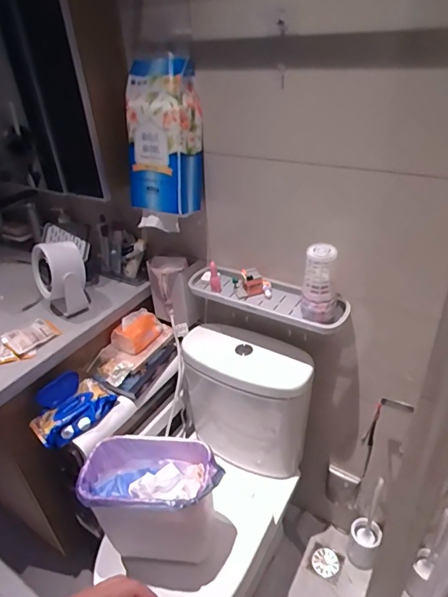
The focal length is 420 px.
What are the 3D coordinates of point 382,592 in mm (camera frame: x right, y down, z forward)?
(464, 862, 1240)

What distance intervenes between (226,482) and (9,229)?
3.764ft

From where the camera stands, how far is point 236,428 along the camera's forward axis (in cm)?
136.3

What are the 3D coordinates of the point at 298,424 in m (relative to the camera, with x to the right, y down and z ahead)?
(0.216, 0.363, 1.219)

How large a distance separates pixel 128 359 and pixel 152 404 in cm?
17.2

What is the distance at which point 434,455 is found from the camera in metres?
1.33

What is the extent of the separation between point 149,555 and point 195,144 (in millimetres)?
951

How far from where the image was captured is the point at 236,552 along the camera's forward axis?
1.00m

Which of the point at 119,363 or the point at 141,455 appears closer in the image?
the point at 141,455

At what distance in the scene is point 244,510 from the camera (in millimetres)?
1112

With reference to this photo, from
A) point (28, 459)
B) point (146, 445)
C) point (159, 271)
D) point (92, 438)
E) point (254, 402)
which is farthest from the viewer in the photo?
point (28, 459)

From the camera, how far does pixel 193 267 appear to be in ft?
3.94

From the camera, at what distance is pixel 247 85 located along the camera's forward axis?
3.281 feet

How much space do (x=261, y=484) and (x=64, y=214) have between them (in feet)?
3.52

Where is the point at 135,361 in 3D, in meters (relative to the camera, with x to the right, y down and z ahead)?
(-0.248, 0.178, 1.187)

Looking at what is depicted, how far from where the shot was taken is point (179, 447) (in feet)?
3.09

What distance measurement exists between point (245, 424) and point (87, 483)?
1.935 ft

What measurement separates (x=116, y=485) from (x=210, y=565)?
296mm

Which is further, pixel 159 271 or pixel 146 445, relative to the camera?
pixel 159 271

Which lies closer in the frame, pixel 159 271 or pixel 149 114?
pixel 149 114

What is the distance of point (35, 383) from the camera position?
1026 mm

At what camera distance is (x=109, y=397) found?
109.1 centimetres

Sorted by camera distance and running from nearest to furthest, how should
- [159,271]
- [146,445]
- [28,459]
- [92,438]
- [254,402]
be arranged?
1. [146,445]
2. [92,438]
3. [159,271]
4. [254,402]
5. [28,459]
